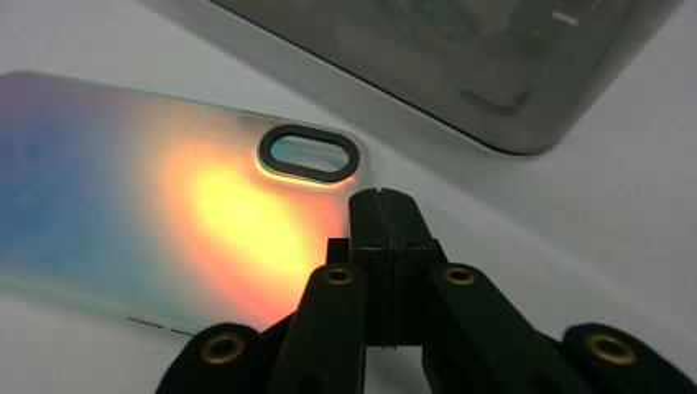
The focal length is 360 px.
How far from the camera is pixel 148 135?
0.134 meters

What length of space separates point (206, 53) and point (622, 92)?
177 mm

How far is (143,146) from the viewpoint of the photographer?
0.432ft

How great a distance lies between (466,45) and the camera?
107 millimetres

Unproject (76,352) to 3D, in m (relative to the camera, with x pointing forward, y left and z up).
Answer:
(0.098, 0.075, -0.043)

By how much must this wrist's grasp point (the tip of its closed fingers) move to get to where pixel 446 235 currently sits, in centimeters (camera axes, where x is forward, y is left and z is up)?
(0.2, -2.3, -0.4)

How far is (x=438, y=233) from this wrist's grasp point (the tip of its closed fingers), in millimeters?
21

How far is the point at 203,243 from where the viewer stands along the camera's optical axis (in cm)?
11.3

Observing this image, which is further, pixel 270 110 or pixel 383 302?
pixel 270 110

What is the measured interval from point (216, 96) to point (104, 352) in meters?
0.097

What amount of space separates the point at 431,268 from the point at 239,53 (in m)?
0.132

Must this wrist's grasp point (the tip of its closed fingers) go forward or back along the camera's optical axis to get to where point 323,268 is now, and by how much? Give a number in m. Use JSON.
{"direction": "back", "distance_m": 0.041}

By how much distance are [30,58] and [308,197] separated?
0.149 metres

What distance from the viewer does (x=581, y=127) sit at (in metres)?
0.136

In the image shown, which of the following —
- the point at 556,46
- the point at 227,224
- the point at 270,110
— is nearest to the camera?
the point at 556,46

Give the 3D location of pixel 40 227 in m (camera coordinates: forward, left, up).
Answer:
(0.116, 0.101, -0.010)

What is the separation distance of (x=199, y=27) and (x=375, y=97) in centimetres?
9.2

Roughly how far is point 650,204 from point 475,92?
0.234 ft

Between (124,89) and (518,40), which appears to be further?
(124,89)

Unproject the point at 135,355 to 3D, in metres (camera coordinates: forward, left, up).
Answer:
(0.097, 0.058, -0.043)

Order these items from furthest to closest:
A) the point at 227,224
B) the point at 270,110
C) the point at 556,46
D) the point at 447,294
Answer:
the point at 270,110 → the point at 227,224 → the point at 556,46 → the point at 447,294

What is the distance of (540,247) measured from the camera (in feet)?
0.370

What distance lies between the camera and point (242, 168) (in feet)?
0.417

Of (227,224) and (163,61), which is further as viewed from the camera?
(163,61)

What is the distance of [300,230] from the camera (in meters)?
0.101

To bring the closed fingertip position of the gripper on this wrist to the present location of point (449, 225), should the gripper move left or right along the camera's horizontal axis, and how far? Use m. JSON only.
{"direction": "right", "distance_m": 0.024}

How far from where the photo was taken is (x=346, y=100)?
14.3cm
